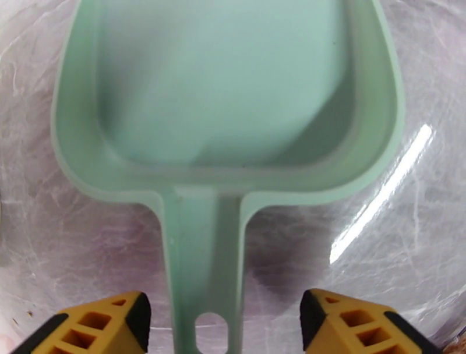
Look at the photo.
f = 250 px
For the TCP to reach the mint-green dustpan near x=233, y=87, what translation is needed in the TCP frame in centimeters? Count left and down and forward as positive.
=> (0.0, -7.5, 4.6)
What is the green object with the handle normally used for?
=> Collecting swept-up dirt
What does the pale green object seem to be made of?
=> It seems to be made of smooth plastic.
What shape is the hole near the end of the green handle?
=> The hole is a rounded oval.
